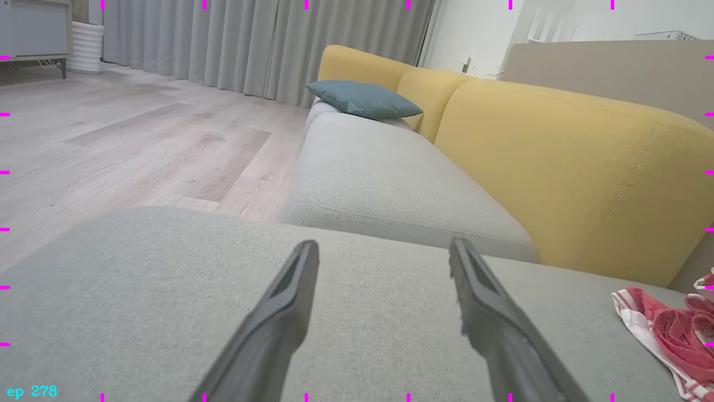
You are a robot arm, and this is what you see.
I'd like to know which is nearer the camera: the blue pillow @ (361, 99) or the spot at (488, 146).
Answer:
The spot at (488, 146) is closer.
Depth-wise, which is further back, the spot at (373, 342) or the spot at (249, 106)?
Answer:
The spot at (249, 106) is the farther one.
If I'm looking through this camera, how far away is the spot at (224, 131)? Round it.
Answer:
Roughly 2.2 metres.
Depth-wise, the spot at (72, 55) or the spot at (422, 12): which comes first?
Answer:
Looks like the spot at (72, 55).
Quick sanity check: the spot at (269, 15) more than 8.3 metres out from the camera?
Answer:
No
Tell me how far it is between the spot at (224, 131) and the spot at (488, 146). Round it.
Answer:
1.7 metres or so.
